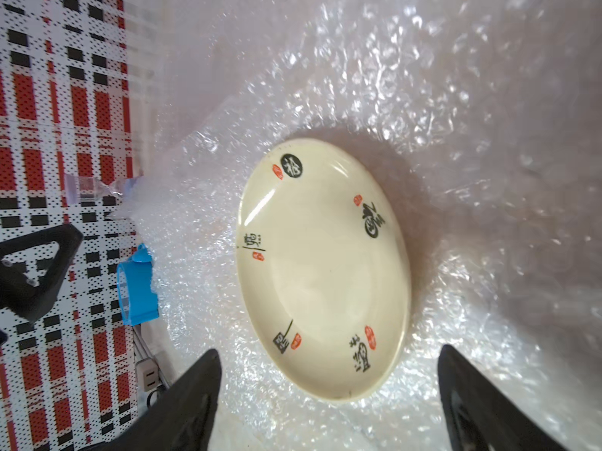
[request] how far away is the cream plate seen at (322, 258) from the camera in this shot
(in millimetres)
[reply] 170 millimetres
[request] Move the end effector until it points at the bubble wrap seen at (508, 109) — how far in each direction, sideways and vertical? (in millimetres)
[reply] 71 millimetres to the right, 80 millimetres up
[request] how far do the fingers have to go forward to get to the bubble wrap
(in millimetres)
[reply] 45 millimetres
